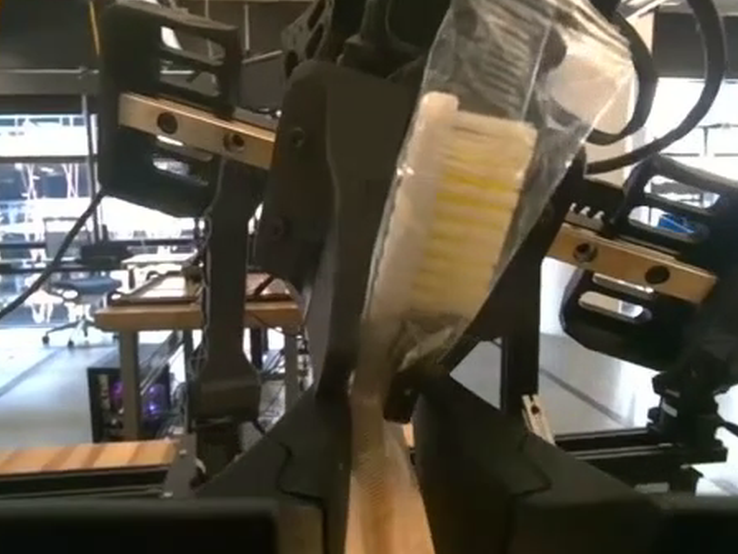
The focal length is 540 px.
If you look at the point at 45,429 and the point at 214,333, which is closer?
the point at 214,333

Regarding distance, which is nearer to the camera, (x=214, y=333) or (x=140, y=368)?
(x=214, y=333)

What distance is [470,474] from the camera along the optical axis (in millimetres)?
70

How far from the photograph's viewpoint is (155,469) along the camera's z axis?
647 millimetres

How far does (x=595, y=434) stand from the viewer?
2.459 feet

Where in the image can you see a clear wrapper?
[455, 197]

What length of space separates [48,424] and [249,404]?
2.798 metres

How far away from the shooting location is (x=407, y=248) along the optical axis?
0.100 metres

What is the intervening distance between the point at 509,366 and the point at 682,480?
28.2cm

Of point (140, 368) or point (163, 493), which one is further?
point (140, 368)

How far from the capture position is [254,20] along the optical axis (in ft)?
14.985

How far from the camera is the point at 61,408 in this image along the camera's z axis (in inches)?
119.10

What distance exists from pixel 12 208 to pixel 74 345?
1.241 meters

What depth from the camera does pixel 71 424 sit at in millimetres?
2808

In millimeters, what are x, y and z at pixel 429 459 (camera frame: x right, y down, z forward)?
(10, 30, 88)

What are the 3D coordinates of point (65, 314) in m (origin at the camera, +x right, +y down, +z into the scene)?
(-2.501, 0.304, 4.213)

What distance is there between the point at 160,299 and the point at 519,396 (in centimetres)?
164.7

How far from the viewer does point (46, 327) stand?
4187 mm
